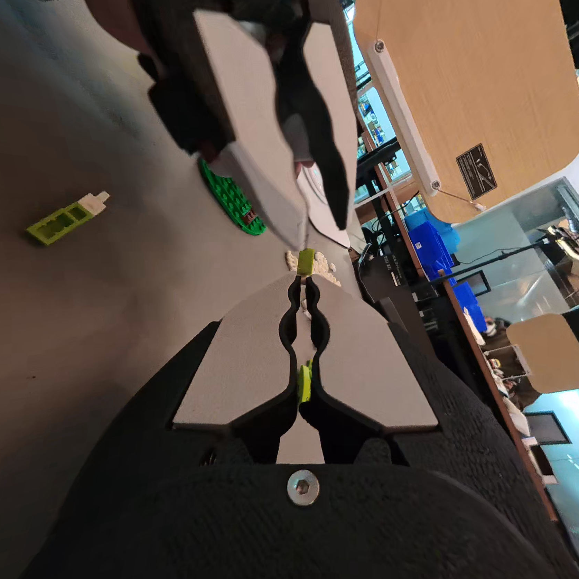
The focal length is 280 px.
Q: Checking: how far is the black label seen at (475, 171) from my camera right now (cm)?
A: 40.1 cm
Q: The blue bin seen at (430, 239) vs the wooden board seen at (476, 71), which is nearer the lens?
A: the wooden board
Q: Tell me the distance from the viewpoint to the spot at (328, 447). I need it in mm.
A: 212 mm
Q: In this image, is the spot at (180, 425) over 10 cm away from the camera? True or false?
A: false
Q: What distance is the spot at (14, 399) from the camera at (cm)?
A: 9.2 cm
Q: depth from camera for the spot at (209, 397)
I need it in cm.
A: 7.1 cm
